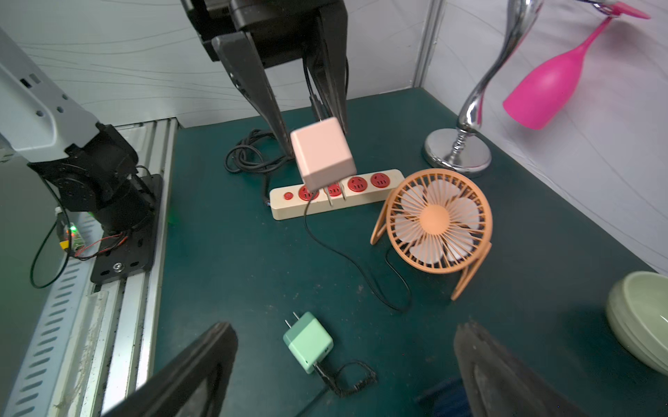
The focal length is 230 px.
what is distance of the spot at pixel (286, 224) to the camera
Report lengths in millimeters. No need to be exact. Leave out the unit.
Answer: 415
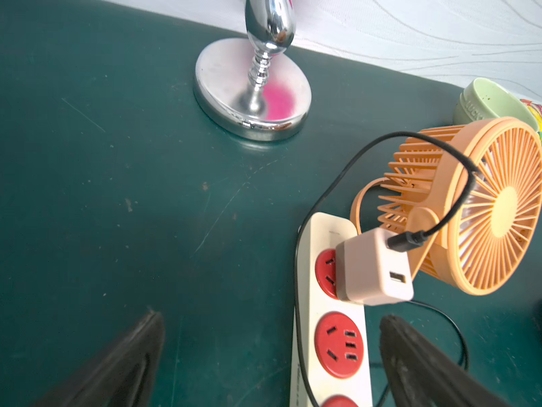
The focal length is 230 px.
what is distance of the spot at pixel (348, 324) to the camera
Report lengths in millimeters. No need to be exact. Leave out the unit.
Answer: 162
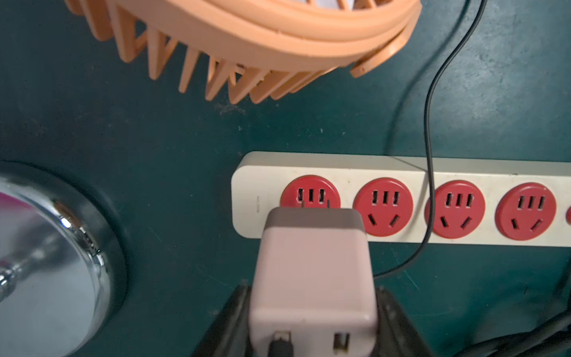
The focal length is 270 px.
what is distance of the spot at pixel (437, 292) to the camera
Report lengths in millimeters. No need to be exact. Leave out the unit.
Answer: 213
